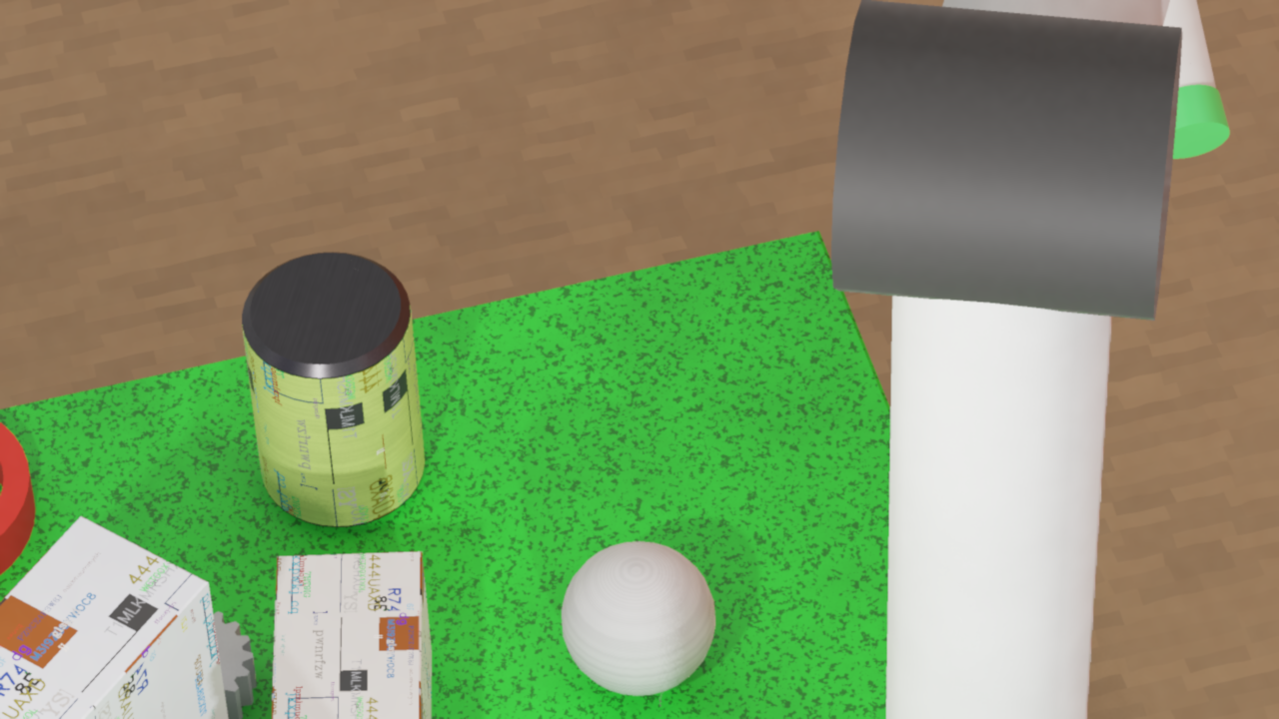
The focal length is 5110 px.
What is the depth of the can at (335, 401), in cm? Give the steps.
Actual size: about 12.6 cm
Endpoints: (319, 252), (349, 525)
Size in the image = sqrt((349 - 319)^2 + (525 - 252)^2) = 275 px
Depth = focal length * actual size / size in the image = 5110 * 12.6 / 275 = 234.1 cm
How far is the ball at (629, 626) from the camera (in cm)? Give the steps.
Actual size: about 6.6 cm
Endpoints: (584, 672), (692, 564)
Size in the image = sqrt((692 - 584)^2 + (672 - 564)^2) = 153 px
Depth = focal length * actual size / size in the image = 5110 * 6.6 / 153 = 220.4 cm
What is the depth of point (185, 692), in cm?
207.5
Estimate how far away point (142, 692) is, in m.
2.042
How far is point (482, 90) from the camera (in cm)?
337.1
